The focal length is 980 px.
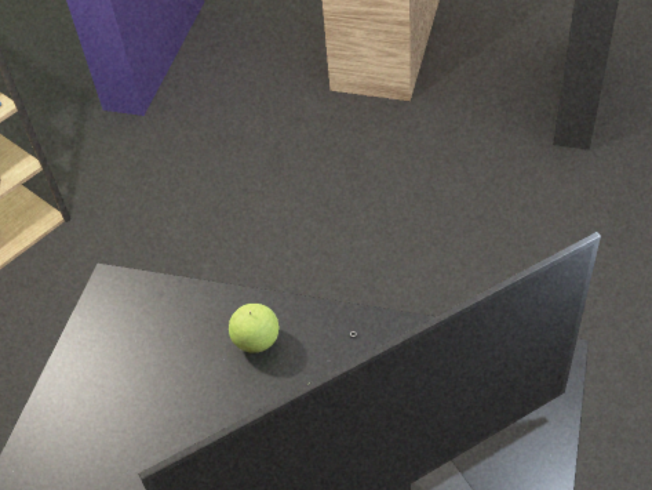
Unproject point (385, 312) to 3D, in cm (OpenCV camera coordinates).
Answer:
(9.7, 11.1, 160.5)

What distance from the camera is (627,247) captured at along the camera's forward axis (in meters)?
2.648

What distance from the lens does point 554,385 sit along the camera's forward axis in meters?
1.358

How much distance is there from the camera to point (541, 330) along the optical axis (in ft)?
3.978

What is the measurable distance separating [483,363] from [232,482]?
33.6 cm

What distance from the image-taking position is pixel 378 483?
4.164 feet

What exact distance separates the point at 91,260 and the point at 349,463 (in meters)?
1.718

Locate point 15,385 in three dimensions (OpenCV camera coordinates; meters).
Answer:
(-0.762, 0.348, 2.511)

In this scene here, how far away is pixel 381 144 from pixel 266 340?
152.4 cm

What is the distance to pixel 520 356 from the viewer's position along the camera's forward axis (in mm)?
1233

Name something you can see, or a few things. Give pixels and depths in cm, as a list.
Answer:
- monitor (377, 441): 118.2 cm

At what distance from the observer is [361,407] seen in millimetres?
1106

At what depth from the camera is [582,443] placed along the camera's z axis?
2283mm

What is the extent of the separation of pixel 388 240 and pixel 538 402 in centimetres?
138.2

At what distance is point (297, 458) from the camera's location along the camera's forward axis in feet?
3.635
